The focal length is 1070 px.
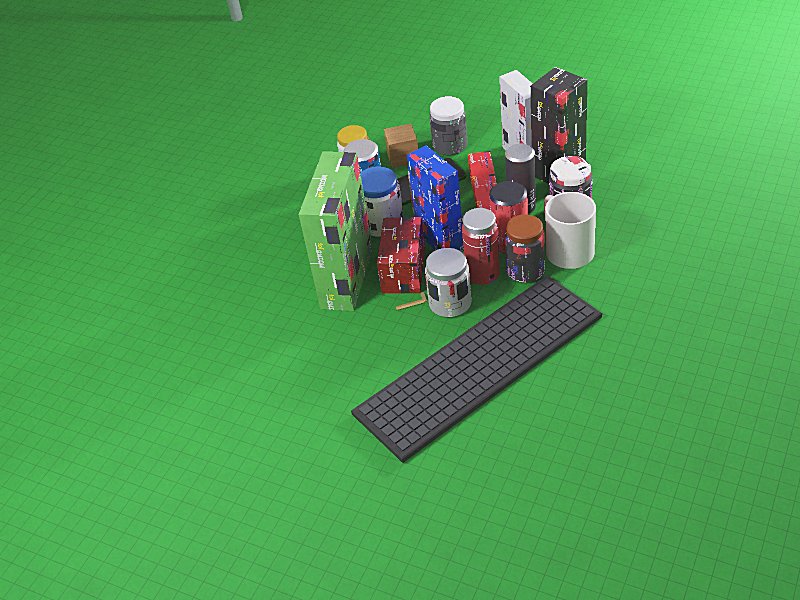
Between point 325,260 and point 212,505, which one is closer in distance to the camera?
point 212,505

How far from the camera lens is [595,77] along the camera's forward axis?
228.9 centimetres

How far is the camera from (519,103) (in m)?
2.002

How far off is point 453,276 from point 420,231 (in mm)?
161

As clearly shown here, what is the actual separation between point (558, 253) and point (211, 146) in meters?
0.814

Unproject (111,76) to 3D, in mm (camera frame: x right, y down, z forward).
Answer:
(-672, -520, 2496)

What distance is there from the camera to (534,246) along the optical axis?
1.815 meters

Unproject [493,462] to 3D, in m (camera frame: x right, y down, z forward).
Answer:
(0.141, 0.246, 1.620)

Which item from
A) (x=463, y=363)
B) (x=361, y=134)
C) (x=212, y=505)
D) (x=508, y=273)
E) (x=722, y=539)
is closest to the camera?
(x=722, y=539)

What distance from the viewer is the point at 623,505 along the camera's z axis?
5.064 feet

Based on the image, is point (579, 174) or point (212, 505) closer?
point (212, 505)

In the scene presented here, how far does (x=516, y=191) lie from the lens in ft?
6.124

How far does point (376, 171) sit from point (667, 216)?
539 millimetres

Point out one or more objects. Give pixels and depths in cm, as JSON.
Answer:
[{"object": "jar", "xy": [448, 282], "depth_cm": 177.8}]

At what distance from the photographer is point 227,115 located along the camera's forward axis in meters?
2.335

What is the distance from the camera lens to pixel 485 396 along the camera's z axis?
1693 mm

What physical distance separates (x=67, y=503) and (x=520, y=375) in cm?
73.5

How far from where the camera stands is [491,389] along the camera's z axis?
1.702 metres
